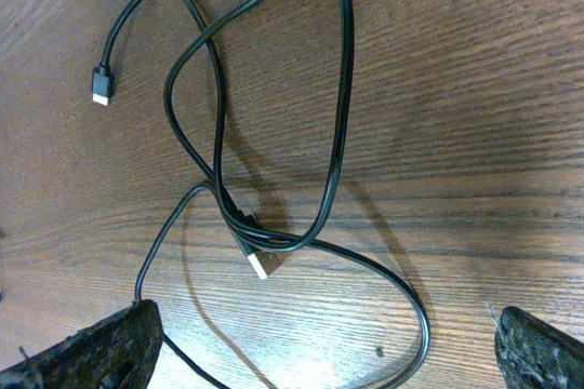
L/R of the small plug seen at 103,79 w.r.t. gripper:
Left.
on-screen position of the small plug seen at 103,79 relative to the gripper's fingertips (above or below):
Above.
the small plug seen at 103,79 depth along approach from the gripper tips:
0.137 m.
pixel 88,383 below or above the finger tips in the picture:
Below.
